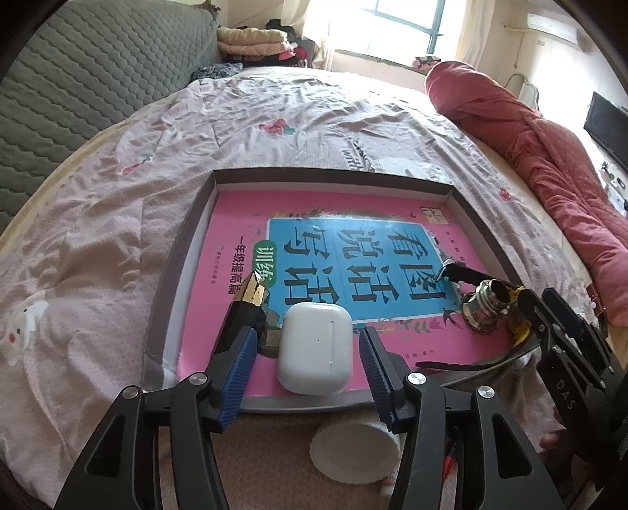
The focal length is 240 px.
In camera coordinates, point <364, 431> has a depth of 102 mm.
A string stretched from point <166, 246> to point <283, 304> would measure 124 mm.
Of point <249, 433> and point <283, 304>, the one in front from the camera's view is point <249, 433>.
